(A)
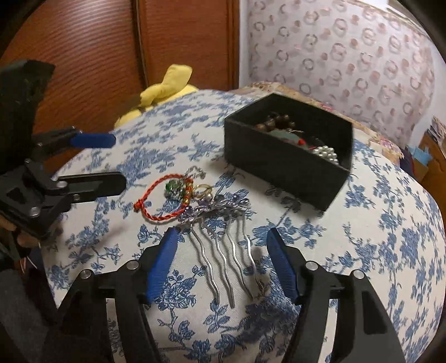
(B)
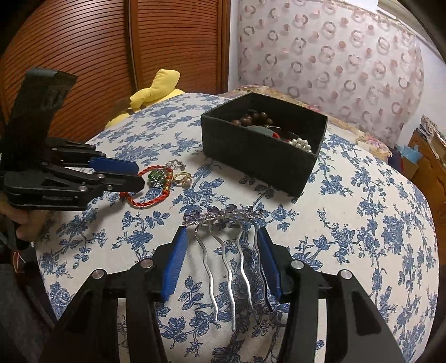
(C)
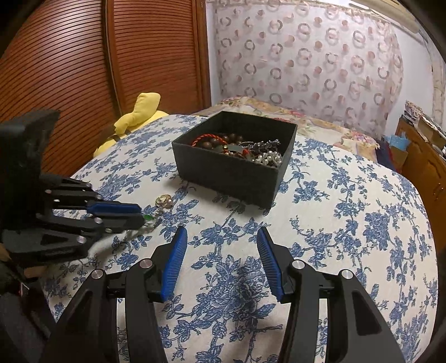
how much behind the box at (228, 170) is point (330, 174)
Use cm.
4.8 cm
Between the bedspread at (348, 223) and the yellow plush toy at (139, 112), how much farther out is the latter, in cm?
41.4 cm
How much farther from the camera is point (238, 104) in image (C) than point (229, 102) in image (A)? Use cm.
88.6 cm
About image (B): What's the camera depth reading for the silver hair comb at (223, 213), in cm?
14.2 cm
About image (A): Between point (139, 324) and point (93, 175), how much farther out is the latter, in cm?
5.3 cm
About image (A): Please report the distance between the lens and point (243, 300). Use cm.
10.5 cm
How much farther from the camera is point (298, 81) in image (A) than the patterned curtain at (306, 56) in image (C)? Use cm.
30.9 cm
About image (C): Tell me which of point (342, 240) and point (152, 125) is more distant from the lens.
Point (152, 125)
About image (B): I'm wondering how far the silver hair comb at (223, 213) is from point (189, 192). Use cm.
5.0 cm
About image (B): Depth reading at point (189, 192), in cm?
17.5 cm
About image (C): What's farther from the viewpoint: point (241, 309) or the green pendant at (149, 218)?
The green pendant at (149, 218)
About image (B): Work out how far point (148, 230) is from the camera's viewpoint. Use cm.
14.3 cm
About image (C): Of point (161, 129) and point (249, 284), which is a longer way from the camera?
Point (161, 129)
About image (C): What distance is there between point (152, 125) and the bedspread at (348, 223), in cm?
45.9 cm
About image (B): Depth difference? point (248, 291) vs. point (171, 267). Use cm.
3.0 cm
